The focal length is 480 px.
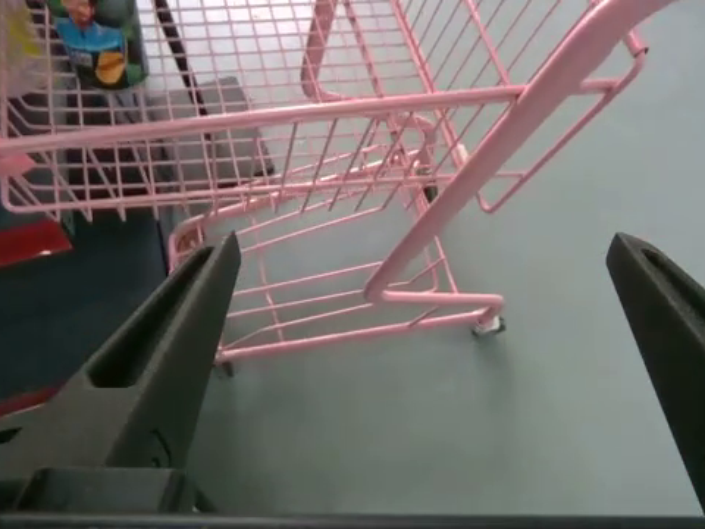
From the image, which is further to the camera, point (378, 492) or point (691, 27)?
point (691, 27)

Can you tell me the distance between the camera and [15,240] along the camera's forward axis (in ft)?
1.764

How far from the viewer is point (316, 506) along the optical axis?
2.970 ft

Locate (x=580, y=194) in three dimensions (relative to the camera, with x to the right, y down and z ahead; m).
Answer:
(0.597, -0.181, 1.218)

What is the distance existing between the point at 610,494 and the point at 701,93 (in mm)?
1231

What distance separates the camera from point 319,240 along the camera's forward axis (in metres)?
1.079

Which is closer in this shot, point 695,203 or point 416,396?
point 416,396

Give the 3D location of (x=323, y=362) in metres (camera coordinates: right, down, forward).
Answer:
(-0.056, 0.203, 1.005)

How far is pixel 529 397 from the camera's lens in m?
1.006

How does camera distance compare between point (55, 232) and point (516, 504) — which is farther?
point (516, 504)

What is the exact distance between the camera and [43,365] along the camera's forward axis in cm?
86.3

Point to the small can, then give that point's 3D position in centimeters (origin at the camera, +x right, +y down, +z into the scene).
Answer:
(102,43), at (-21.3, -18.9, 42.7)

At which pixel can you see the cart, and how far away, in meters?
(356, 109), 0.318 meters

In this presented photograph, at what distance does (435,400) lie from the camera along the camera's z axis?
0.993 m

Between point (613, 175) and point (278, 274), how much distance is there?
0.923 meters

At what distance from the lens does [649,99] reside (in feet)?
4.517

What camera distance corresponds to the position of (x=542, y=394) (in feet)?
3.315

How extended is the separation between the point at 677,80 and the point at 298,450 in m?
1.526

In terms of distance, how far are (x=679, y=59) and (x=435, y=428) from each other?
4.616ft
